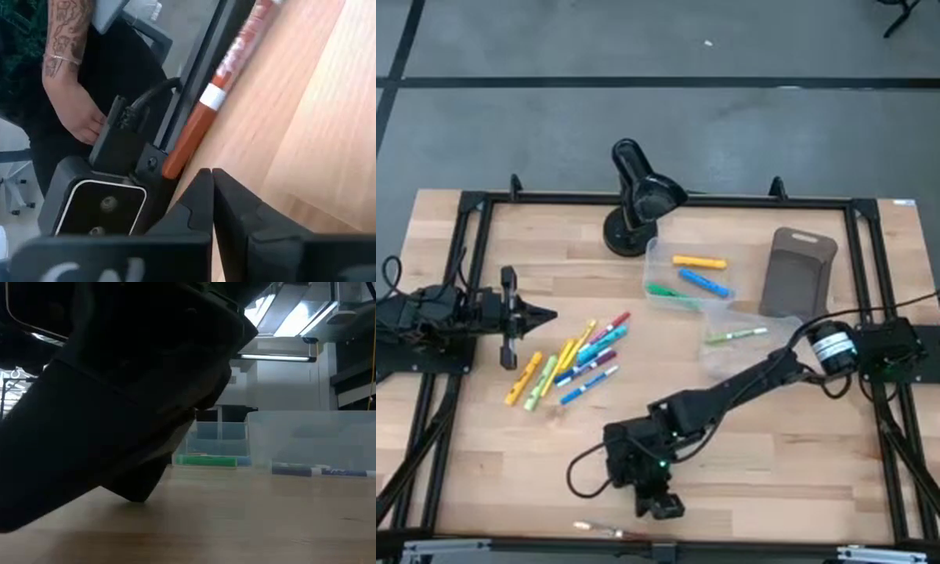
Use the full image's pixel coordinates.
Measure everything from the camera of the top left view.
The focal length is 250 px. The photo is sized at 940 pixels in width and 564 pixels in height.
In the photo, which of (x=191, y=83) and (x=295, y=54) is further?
(x=191, y=83)

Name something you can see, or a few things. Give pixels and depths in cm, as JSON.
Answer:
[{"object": "orange marker", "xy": [206, 105], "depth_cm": 14.1}]

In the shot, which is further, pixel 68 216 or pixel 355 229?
pixel 68 216

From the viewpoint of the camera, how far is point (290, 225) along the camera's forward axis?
6.1 cm

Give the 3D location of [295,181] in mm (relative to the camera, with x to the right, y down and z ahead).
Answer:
(46, 17, 109)

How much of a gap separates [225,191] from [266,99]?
6.5 centimetres

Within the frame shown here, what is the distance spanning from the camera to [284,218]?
6.5cm

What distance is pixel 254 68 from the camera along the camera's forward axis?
137 mm

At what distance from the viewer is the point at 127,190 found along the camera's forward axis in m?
0.135

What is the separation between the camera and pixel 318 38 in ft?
0.389

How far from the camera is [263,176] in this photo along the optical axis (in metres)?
0.119

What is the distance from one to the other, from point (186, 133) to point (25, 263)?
4.41 inches

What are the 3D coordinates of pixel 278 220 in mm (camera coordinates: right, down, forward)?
(22, 20, 63)

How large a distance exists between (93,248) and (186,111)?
0.391 feet

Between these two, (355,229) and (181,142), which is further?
(181,142)

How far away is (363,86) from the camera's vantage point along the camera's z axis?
4.01 inches

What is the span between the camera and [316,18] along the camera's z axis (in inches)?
4.77

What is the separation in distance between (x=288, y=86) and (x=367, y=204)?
6.0 cm
